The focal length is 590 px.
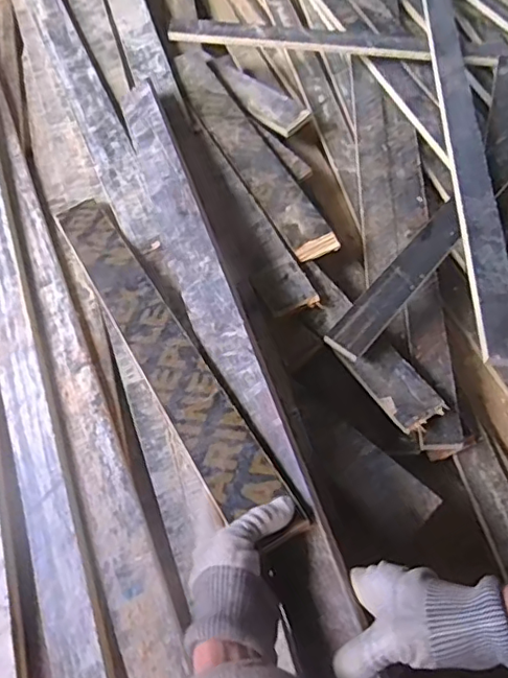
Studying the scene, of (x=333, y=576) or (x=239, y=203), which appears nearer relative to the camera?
(x=333, y=576)

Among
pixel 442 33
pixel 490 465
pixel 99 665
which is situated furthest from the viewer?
pixel 442 33

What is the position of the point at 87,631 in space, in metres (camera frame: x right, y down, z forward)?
(-0.170, 0.298, 0.591)

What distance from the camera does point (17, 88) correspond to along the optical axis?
1.120m

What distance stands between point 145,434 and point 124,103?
1.911 ft

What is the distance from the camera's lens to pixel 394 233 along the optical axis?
0.916 m

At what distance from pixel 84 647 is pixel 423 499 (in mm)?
386

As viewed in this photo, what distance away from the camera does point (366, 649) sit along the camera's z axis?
1.331ft

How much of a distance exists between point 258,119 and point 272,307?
0.406 metres

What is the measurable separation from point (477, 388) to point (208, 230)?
0.432 m

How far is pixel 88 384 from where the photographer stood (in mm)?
753

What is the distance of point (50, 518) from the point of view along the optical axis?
661mm

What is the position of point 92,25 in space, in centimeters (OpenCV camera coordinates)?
(-29.6, -57.5, 116.5)

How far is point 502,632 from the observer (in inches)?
14.80

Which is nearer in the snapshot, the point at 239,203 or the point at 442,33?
the point at 239,203

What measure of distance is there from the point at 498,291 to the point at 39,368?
1.888ft

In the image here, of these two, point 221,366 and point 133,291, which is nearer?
point 221,366

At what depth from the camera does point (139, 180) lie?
89.2 cm

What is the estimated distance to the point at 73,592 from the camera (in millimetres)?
619

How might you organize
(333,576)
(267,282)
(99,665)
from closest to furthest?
(333,576) → (99,665) → (267,282)

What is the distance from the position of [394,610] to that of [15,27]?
1.246m

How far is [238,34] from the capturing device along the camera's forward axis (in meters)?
1.072

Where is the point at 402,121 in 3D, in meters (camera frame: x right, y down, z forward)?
(0.257, -0.371, 1.041)
